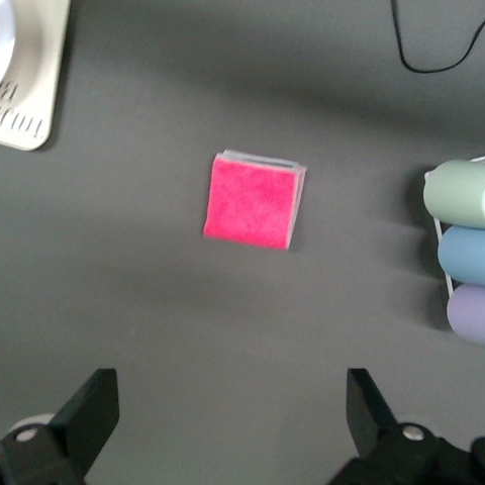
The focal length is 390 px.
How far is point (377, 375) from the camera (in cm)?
58.3
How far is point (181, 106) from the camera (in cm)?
53.7
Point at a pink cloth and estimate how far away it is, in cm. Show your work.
Location: (255, 192)
Edges: (210, 193), (297, 208)
Span in the image = sqrt((297 - 210)^2 + (208 - 193)^2) = 88 px
Physical span ≈ 12.1 cm
Distance = focal length * physical span / span in the image = 390 * 12.1 / 88 = 53.6 cm
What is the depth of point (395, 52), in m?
0.499
